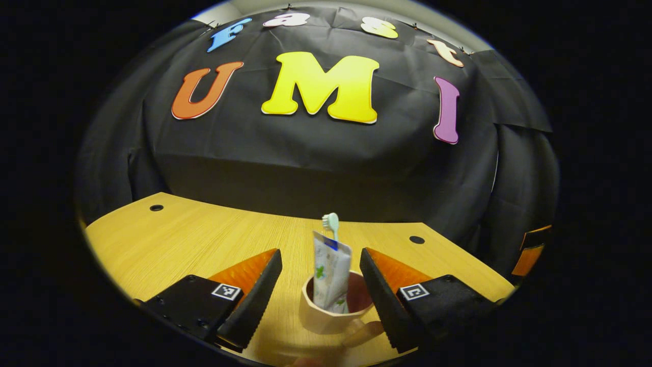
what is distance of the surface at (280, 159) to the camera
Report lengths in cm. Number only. 43.3
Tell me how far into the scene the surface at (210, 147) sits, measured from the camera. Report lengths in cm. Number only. 39.3
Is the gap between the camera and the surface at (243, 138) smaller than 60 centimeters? Yep.
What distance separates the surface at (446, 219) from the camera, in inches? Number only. 23.2
